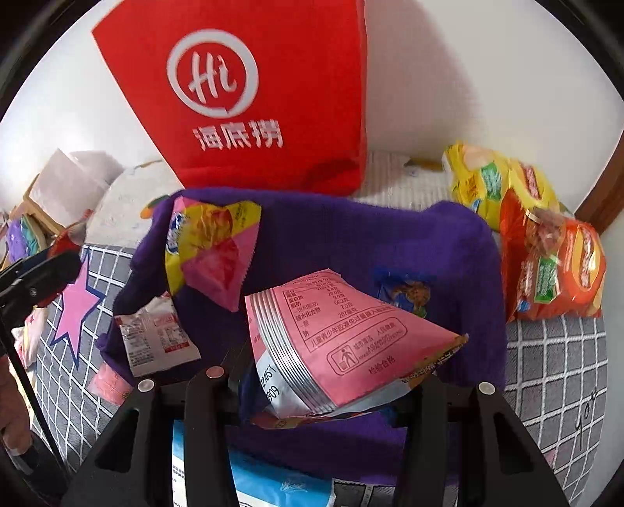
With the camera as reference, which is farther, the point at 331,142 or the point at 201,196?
the point at 201,196

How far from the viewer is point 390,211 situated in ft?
0.648

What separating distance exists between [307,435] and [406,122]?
0.348 meters

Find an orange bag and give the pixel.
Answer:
(558, 269)

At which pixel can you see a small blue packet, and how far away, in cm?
[406, 289], 17.9 cm

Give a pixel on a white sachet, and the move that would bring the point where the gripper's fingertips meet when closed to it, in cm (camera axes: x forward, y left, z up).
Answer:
(156, 339), offset (3.3, 13.6, -2.7)

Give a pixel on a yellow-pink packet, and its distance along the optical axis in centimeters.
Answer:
[213, 250], 18.2 centimeters

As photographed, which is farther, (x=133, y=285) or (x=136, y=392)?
(x=133, y=285)

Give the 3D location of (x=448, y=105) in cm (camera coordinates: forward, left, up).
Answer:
(21.2, -16.2, 19.5)

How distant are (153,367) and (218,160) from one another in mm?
210

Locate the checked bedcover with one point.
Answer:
(554, 363)

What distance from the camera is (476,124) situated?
0.722 feet

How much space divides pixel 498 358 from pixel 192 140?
0.326m

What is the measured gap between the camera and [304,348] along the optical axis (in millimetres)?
68

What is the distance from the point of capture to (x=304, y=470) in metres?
0.109

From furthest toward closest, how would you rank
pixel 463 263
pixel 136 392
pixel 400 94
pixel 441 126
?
pixel 441 126 → pixel 400 94 → pixel 463 263 → pixel 136 392

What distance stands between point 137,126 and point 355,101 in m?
0.396

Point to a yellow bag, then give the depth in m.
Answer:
[488, 183], 0.184 m

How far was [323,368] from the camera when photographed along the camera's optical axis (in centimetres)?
6.3

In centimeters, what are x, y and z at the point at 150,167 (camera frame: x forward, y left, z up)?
(34.6, 31.5, 18.5)

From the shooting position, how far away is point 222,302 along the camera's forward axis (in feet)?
0.590

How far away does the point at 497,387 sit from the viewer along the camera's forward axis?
4.40 inches

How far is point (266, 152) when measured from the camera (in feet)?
0.651
